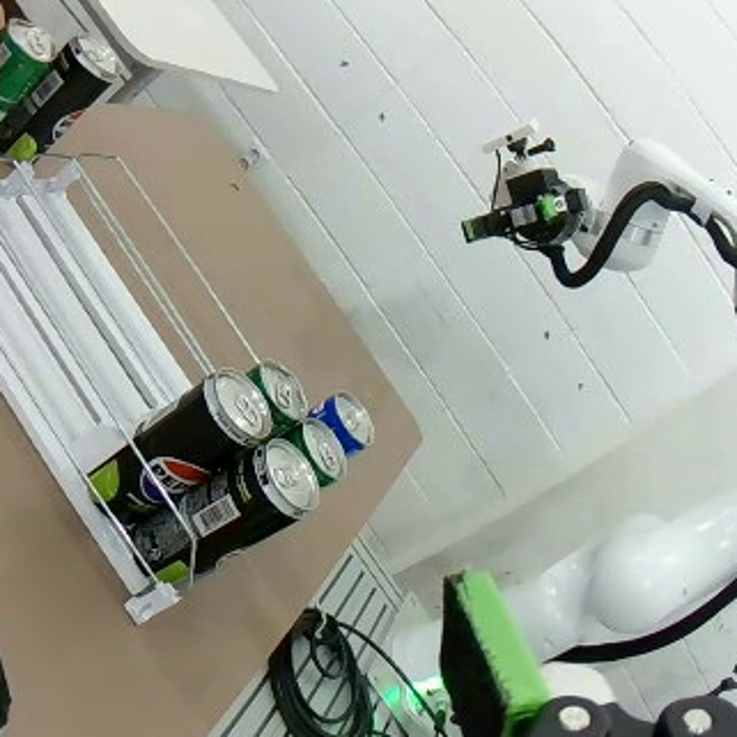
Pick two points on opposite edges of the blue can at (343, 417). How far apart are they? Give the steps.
Actual size ≈ 4.9 cm
Endpoints: (328, 399), (367, 444)
Size in pixels = √((367 - 328)² + (444 - 399)²) = 60 px
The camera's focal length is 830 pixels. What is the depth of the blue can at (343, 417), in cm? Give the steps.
Distance from the camera = focal length · actual size / size in pixels = 830 · 4.9 / 60 = 67.8 cm
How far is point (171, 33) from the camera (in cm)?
140.4
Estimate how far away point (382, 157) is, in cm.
210.6
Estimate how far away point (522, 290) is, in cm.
201.3
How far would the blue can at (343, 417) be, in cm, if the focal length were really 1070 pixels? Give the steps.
Distance from the camera = focal length · actual size / size in pixels = 1070 · 4.9 / 60 = 87.4 cm
